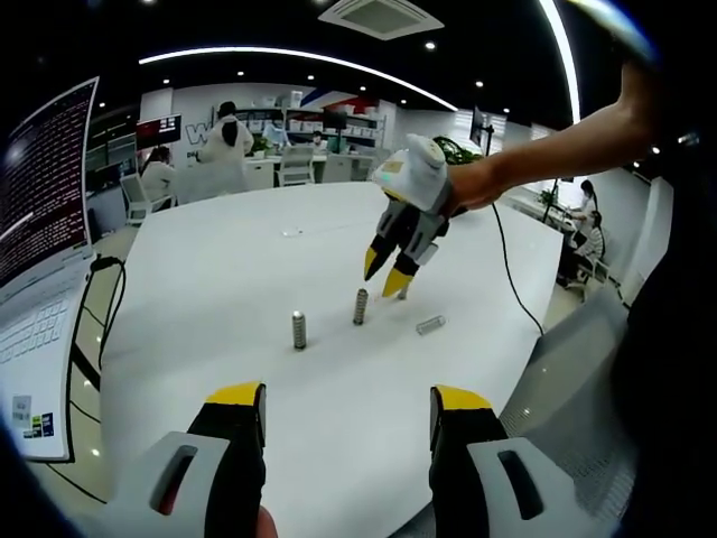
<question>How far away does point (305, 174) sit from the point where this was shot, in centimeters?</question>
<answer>Somewhere near 294.8 centimeters.</answer>
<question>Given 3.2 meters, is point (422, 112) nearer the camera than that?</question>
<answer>Nope.</answer>
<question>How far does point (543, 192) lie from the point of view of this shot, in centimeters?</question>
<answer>Depth: 287.1 centimeters.</answer>
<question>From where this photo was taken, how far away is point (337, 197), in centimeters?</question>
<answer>Point (337, 197) sits about 98.3 centimeters away.</answer>
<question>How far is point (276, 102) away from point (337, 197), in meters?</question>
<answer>Roughly 5.520 meters.</answer>
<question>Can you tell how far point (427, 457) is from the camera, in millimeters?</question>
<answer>Looks like 181 millimeters.</answer>
